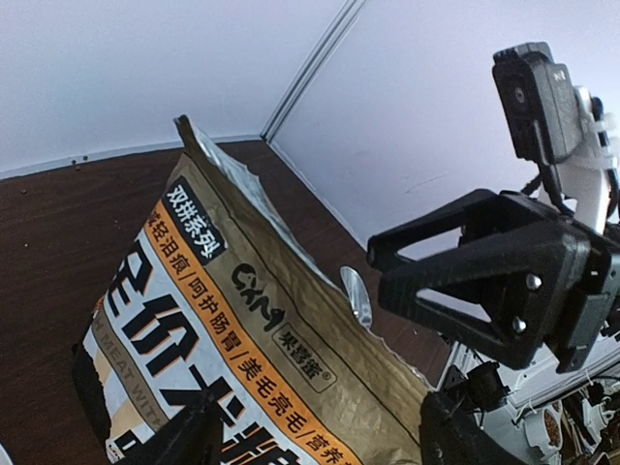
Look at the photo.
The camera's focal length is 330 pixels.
How far does the camera sit from the point at [361, 137], in cm? Tell me briefly. I'd estimate 73.5 cm.
Determine the distance from the point at [570, 52] to the point at [170, 210]. In cm, please. Tell me briefly. I'd say 72.9 cm.
Is the camera more than 10 cm away from the point at [310, 316]? Answer yes or no. Yes
depth check: the point at [170, 64] beyond the point at [234, 373]? Answer yes or no. Yes
Need depth of the point at [41, 165] from the camera. In cm, please. Tell me briefly. Approximately 39.3 cm.
Would you say the point at [170, 210] lies more than 40 cm from where the camera is? Answer yes or no. No
Quick one: depth of the point at [570, 52], in cm? Tell me briefly. About 43.3 cm.
